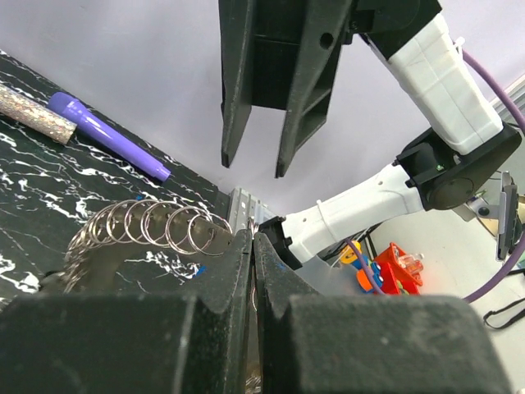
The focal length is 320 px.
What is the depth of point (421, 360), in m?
0.030
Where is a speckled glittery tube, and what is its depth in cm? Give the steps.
Position in the image: (20, 108)
Edges: (27, 125), (38, 104)
Apparent size = √((38 - 27)² + (125 - 104)²) = 24 px
Actual size ≈ 3.7 cm
Distance from the camera = focal length · actual size / apparent size = 320 · 3.7 / 24 = 49.3 cm
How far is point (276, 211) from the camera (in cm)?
84.1
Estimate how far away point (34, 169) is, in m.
0.464
